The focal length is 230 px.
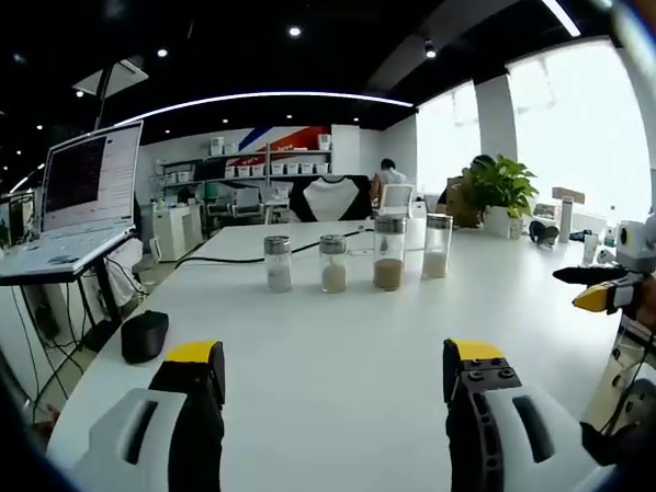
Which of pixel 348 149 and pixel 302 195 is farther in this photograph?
pixel 348 149

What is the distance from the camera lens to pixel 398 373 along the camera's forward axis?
19.3cm

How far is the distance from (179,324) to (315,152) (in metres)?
4.998

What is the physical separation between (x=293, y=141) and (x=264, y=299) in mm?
5151

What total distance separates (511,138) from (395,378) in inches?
115.71

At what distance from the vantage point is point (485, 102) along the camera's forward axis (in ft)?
6.676

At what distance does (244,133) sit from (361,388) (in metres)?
5.597

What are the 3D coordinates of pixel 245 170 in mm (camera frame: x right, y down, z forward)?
(-1831, -1651, 4652)

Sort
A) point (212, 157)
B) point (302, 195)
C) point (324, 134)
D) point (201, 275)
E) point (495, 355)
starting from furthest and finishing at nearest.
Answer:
point (324, 134) > point (212, 157) > point (302, 195) > point (201, 275) > point (495, 355)

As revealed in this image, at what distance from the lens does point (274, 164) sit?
4.714 m

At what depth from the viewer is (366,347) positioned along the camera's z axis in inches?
9.33

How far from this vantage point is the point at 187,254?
3.123 m

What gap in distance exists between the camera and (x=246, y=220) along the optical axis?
13.871 feet

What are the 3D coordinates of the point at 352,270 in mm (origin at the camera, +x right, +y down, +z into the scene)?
(52, 51, 481)

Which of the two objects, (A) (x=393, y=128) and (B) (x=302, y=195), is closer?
(B) (x=302, y=195)

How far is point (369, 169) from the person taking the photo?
517.8cm

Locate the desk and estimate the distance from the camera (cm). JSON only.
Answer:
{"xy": [339, 342], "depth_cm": 25.0}

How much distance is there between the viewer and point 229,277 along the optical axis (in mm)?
435
